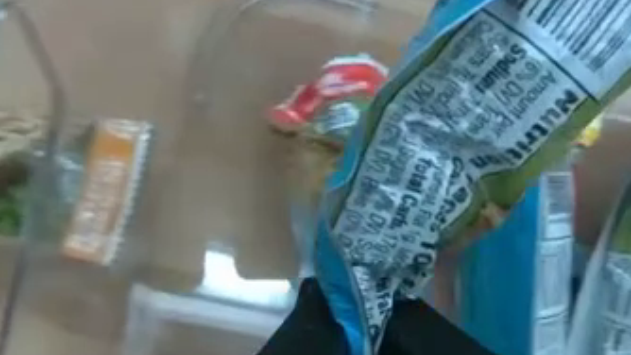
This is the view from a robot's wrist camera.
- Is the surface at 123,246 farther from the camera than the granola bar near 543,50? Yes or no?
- yes
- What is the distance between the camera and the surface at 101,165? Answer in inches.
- Estimated at 6.8 in.
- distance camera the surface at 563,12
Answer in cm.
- The surface at 563,12 sits about 7.8 cm away.
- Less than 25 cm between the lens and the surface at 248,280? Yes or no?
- yes
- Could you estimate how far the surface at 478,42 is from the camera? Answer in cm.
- 8.0 cm or so.
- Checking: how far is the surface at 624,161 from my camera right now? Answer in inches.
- Looks like 7.0 in.
